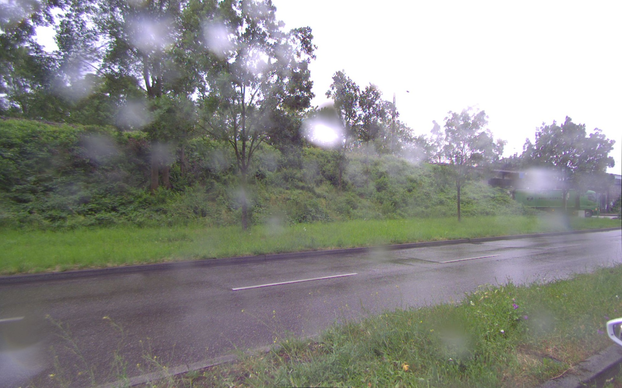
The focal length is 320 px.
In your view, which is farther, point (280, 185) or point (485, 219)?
point (485, 219)

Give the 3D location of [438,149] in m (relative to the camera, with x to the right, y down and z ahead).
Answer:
(8.29, -2.97, 21.14)

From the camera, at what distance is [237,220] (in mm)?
14127

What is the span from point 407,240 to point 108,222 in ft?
40.7

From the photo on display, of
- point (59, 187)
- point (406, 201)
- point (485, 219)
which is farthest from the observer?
point (406, 201)

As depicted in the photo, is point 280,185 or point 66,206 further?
point 280,185

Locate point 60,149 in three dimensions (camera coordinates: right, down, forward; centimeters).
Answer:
(-1362, -244, 1714)

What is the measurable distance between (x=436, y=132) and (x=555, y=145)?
48.2 feet

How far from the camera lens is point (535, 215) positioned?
2797 cm

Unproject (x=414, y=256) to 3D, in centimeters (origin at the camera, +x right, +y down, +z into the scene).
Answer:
(431, 249, 1361)

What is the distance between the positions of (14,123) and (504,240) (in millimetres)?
28266

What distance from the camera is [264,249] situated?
390 inches

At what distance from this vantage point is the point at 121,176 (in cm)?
1636

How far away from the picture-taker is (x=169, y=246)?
9.07 m

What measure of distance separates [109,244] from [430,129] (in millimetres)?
18784

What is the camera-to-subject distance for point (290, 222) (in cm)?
1583

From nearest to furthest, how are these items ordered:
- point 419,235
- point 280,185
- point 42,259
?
point 42,259, point 419,235, point 280,185

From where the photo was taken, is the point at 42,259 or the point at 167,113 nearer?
the point at 42,259

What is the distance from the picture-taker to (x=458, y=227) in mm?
16505

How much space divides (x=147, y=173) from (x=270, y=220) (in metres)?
7.87

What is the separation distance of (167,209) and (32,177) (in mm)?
6046

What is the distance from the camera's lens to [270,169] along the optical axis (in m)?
22.4

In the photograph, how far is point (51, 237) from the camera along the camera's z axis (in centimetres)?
1023
